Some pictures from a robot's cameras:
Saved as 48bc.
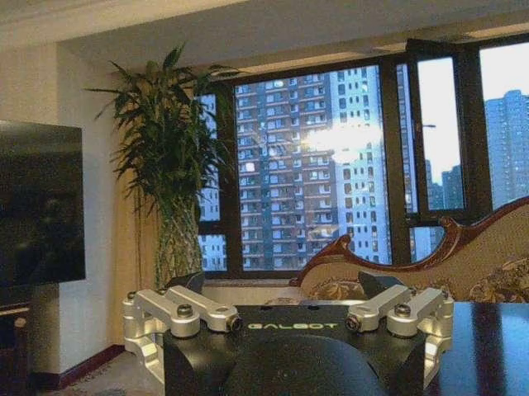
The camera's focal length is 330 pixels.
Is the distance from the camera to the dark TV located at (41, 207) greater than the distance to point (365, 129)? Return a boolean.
false

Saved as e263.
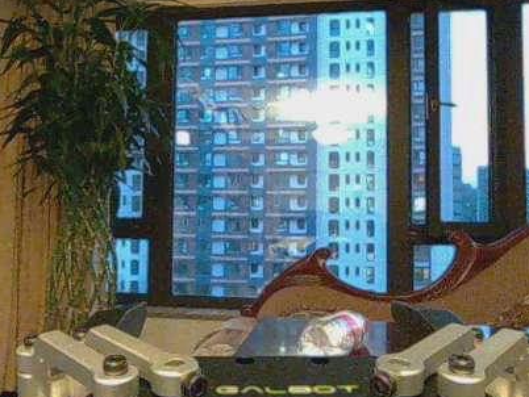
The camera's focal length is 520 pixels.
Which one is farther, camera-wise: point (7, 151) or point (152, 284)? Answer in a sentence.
The farther one is point (152, 284).

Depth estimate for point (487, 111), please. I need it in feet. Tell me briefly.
About 8.4 feet.

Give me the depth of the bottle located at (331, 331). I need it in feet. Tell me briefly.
Looks like 2.8 feet.

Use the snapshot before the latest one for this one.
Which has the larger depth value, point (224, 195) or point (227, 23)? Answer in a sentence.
It's point (224, 195).

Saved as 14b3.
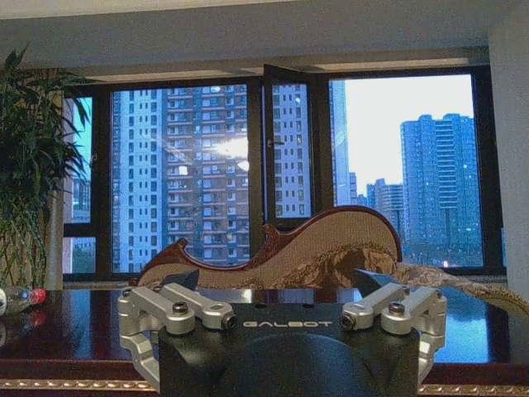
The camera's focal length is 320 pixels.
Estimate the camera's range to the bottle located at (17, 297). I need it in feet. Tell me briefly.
Estimated at 2.4 feet.

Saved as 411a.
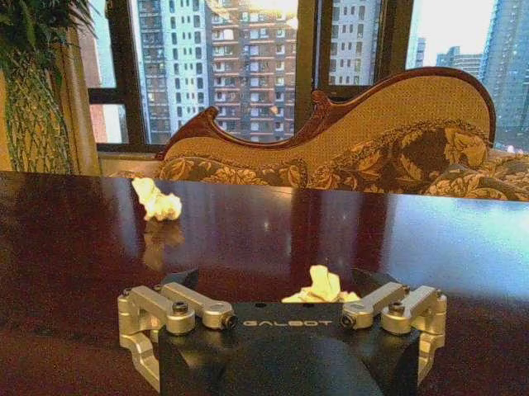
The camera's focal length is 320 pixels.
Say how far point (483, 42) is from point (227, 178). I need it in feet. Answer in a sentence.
My estimate is 5.1 feet.

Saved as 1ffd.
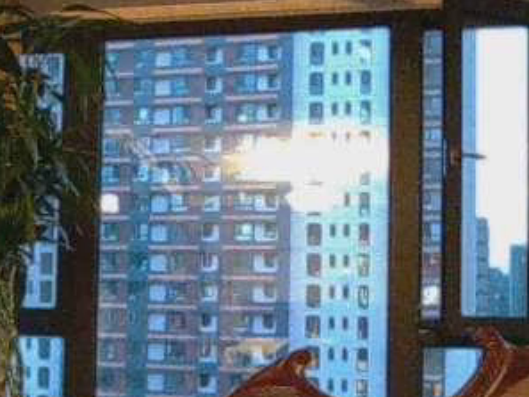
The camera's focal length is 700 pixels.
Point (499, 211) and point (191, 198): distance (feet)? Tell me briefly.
Somewhere around 3.6 feet.

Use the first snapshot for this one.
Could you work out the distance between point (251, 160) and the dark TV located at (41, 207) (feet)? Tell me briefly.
4.5 feet

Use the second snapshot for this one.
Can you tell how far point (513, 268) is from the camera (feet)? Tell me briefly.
Somewhere near 6.4 feet.

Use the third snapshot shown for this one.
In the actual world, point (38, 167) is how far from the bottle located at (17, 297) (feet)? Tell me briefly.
Looks like 4.2 feet.

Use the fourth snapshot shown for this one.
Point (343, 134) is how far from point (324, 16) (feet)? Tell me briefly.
Best guess: 2.7 feet.

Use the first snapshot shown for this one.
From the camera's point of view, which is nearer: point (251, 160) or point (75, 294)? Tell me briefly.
Looks like point (75, 294).

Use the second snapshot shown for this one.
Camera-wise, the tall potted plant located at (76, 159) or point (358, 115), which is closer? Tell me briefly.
The tall potted plant located at (76, 159).

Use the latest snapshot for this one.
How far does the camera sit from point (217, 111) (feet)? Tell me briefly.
Looks like 8.8 feet.

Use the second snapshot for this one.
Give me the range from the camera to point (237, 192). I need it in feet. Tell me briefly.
Approximately 8.7 feet.

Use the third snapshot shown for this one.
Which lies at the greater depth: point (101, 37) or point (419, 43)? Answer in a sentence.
Point (419, 43) is further away.

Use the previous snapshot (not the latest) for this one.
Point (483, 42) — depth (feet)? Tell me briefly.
5.6 feet or so.

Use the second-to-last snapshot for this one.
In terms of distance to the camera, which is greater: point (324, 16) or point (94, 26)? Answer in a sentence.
Point (94, 26) is further away.

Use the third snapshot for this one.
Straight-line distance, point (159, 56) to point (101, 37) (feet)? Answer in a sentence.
I get 1.2 feet.

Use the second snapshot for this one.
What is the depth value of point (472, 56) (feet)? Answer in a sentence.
It's about 8.4 feet away.

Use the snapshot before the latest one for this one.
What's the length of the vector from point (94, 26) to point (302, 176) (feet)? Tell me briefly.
approx 5.7 feet

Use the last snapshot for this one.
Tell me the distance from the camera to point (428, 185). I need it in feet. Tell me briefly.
Looks like 8.7 feet.

